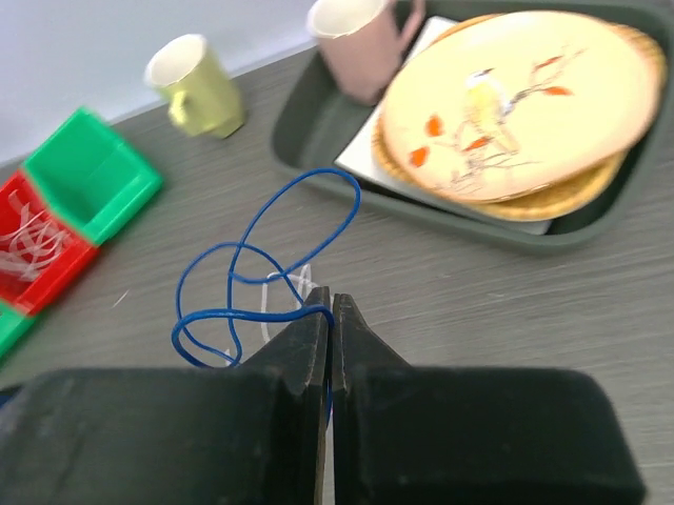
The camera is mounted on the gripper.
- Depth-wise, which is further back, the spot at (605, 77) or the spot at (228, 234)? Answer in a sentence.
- Between the spot at (605, 77) and the spot at (228, 234), the greater distance from the camera belongs to the spot at (228, 234).
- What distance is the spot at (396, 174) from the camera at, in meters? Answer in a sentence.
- The spot at (396, 174) is at a depth of 0.350 m.
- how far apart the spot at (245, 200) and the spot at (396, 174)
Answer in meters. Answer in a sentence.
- The straight-line distance between the spot at (245, 200) and the spot at (396, 174) is 0.226 m.
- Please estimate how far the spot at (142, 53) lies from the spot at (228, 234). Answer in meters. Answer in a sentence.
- In the real scene, the spot at (142, 53) and the spot at (228, 234) are separated by 0.344 m, point to point.
